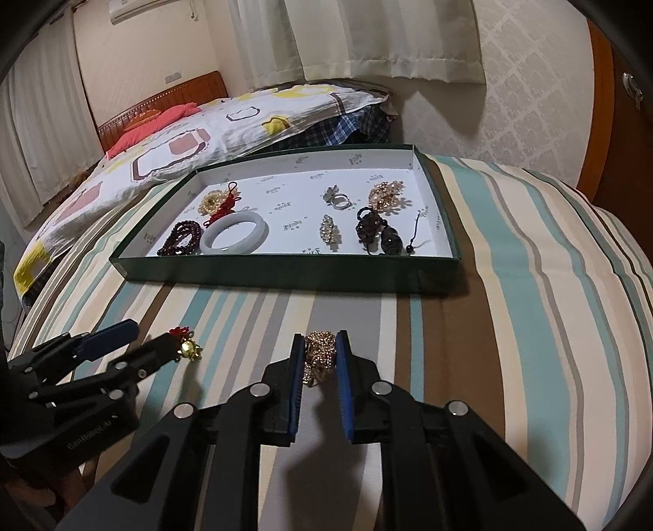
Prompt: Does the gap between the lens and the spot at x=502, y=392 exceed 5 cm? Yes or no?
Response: Yes.

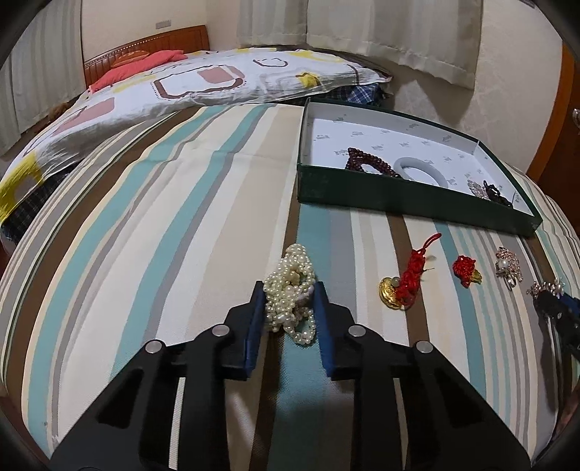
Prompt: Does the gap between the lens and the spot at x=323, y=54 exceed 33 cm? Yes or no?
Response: Yes.

